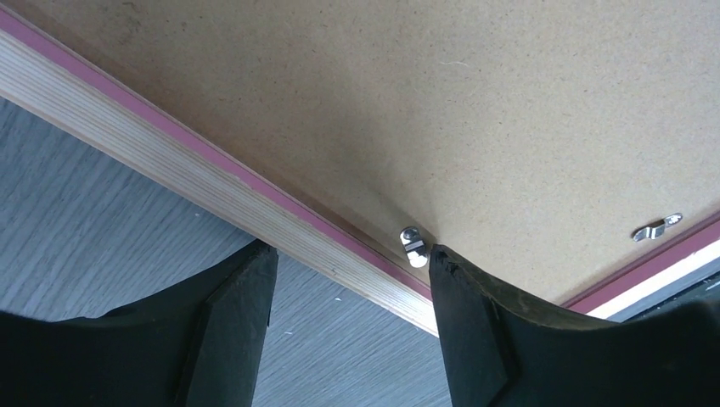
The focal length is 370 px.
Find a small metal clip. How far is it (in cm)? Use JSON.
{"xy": [651, 232], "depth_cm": 17.0}
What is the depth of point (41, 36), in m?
0.088
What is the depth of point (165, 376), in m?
0.064
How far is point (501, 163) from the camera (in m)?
0.137
